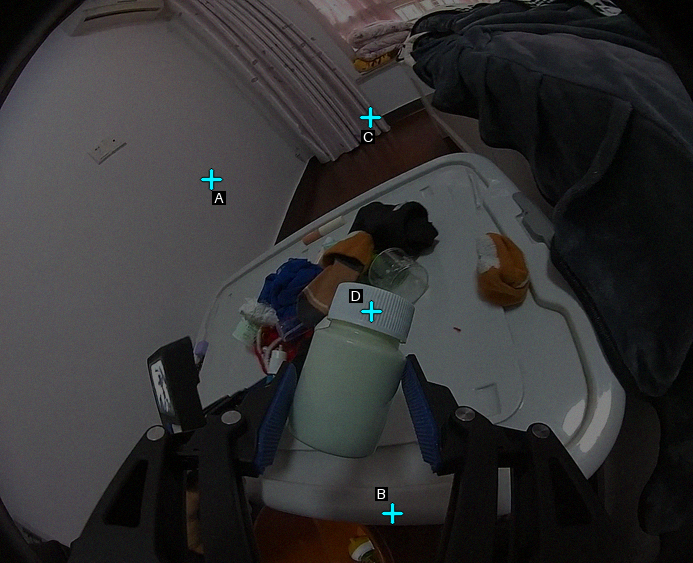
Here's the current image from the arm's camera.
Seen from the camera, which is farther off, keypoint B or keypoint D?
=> Keypoint B.
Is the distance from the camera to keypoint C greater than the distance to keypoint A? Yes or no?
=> Yes.
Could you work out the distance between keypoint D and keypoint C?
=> 195.3 centimeters.
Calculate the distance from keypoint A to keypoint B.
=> 129.9 centimeters.
